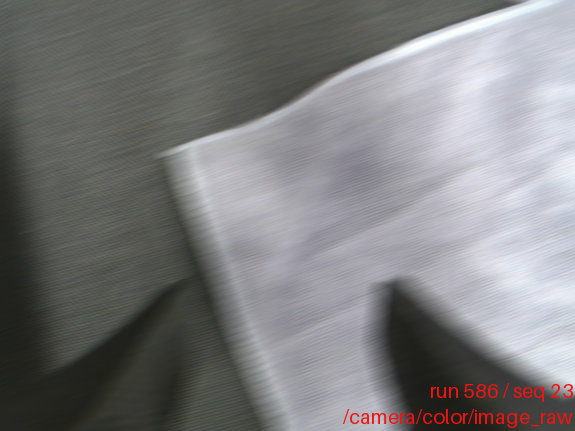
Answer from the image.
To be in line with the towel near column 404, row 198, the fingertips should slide 2 in to the right.
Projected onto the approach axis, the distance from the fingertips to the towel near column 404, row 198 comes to 4 in.
